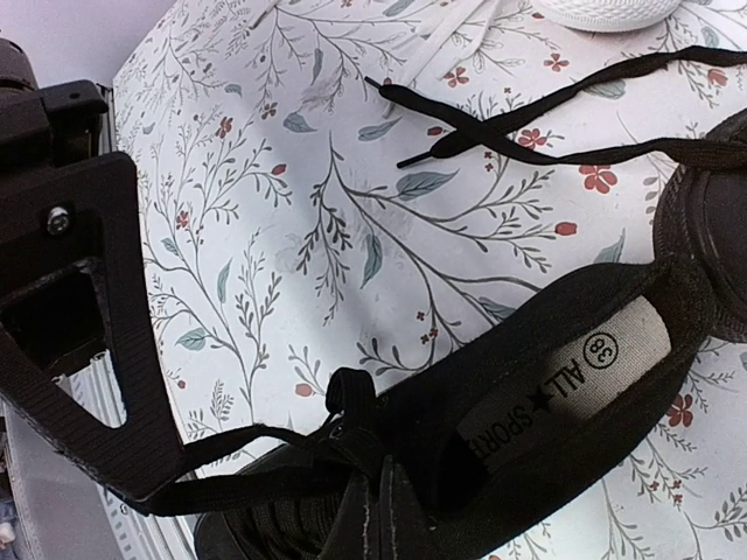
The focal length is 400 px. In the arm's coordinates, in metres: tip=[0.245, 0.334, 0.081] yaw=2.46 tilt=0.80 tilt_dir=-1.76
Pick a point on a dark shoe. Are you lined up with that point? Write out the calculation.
Dark shoe: pixel (702, 212)
Spot straight below the gripper: (456, 437)
Error right in the picture ~ 0.099 m
Error up in the picture ~ 0.069 m
Picture right, in the arm's axes = (cos(yaw), sin(yaw)) = (cos(2.46), sin(2.46)) = (-0.777, 0.630)
Picture up, in the arm's axes = (-sin(yaw), cos(yaw)) = (-0.630, -0.777)
Move = error right * picture right + error up * picture up = 0.099 * (-0.777, 0.630) + 0.069 * (-0.630, -0.777) = (-0.120, 0.009) m
Target = tip + move = (0.245, 0.334) + (-0.120, 0.009) = (0.125, 0.343) m
Length of the move = sqrt((-0.120)**2 + 0.009**2) = 0.120 m
Lined up (within 0.02 m)? 0.120 >= 0.02, so no
